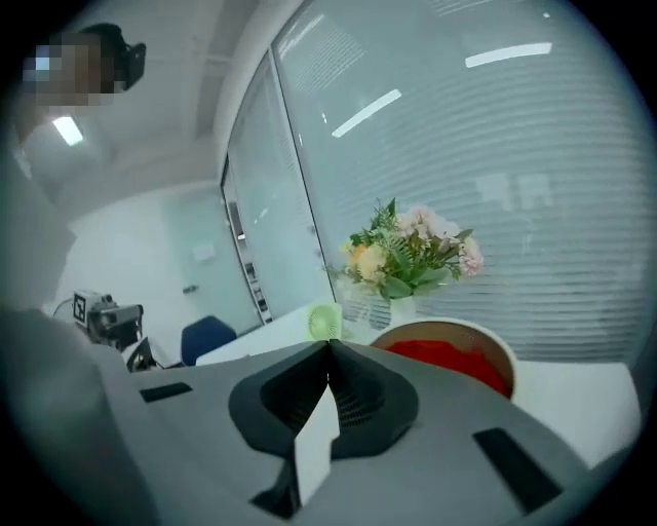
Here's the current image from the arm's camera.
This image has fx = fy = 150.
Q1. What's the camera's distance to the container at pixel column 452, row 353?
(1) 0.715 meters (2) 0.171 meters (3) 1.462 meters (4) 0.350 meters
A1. (2)

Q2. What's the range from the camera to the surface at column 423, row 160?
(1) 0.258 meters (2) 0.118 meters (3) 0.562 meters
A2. (1)

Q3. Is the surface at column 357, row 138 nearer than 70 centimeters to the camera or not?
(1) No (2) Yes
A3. (2)

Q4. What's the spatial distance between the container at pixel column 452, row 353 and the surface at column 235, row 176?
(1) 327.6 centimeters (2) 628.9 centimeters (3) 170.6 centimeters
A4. (3)

